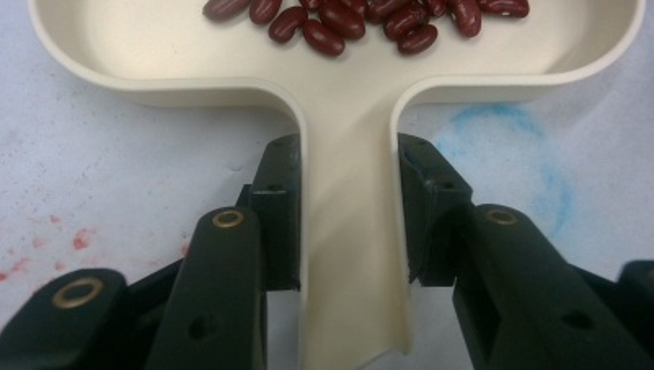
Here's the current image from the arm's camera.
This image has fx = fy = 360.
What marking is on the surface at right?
A faint blue ring
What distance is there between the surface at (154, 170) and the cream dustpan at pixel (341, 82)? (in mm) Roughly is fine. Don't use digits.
Sixty-five millimetres.
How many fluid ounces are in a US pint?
16 fluid ounces
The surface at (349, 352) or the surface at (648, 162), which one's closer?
The surface at (349, 352).
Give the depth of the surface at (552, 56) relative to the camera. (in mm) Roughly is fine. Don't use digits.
One hundred eleven millimetres.
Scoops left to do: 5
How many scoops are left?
There are 5 scoops left.
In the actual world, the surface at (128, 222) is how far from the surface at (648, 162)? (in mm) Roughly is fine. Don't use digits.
One hundred sixty-seven millimetres.
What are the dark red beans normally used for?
Eating
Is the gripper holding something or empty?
Holding
